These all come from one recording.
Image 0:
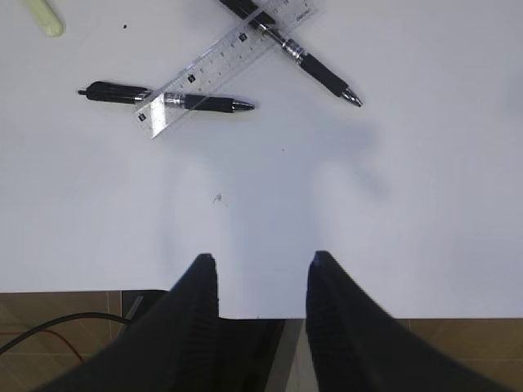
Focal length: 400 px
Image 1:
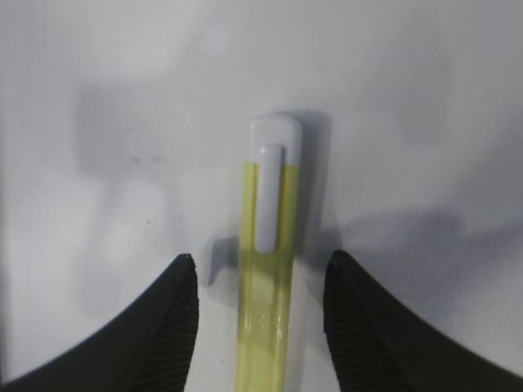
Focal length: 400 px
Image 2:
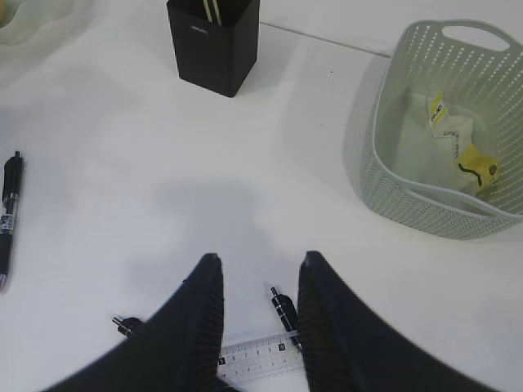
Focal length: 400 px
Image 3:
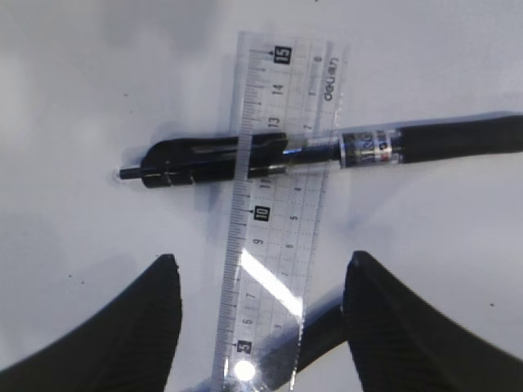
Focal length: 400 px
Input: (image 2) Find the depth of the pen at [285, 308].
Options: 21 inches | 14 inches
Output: 14 inches
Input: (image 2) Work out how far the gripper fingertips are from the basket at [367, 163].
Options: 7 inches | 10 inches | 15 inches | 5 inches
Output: 10 inches
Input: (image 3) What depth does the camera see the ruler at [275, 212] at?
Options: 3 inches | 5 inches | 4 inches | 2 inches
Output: 5 inches
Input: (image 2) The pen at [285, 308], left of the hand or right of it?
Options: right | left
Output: right
